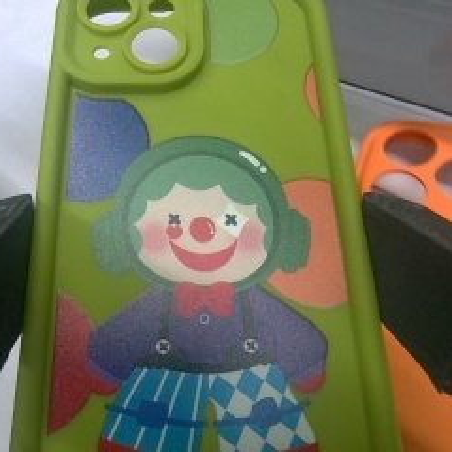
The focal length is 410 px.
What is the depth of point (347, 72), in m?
0.183
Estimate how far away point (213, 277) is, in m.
0.081
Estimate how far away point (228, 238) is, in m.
0.083
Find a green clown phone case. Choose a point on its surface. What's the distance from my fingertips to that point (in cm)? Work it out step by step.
Where the fingertips would meet: at (199, 249), depth ≈ 11.2 cm
Green clown phone case: at (202, 347), depth ≈ 7.7 cm
Forward = object depth - fingertip depth = 7.7 - 11.2 = -3.5 cm
Right of the fingertips ≈ -0.2 cm
Down from the fingertips ≈ 1.6 cm
Straight-line distance = sqrt(forward^2 + right^2 + down^2) = sqrt((-3.5)^2 + (-0.2)^2 + 1.6^2) = 3.9 cm
